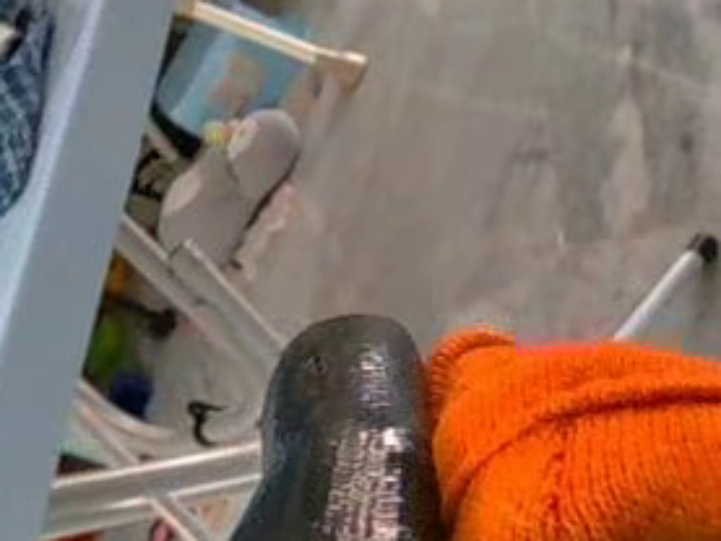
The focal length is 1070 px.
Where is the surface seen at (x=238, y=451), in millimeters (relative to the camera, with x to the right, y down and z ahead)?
(-89, 132, 768)

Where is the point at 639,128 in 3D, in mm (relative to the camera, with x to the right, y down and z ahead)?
(324, -165, 1235)

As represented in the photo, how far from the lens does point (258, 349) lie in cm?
85.1

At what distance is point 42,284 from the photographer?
496 millimetres

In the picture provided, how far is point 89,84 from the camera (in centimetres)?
54.9

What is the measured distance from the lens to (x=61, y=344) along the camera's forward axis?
49.1 cm

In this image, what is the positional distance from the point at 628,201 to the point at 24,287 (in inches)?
33.37

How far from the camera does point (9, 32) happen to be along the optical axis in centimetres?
61.3

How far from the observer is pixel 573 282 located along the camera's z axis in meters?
1.218

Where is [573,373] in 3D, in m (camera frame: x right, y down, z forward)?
(0.015, 0.007, 0.072)

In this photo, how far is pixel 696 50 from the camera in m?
1.214

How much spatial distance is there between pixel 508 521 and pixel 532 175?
131.6 centimetres

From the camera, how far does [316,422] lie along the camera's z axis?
69 millimetres

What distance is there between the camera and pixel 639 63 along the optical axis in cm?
128.1

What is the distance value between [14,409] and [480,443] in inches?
17.07

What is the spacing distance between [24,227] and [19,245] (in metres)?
0.011

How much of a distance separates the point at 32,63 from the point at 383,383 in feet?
1.872
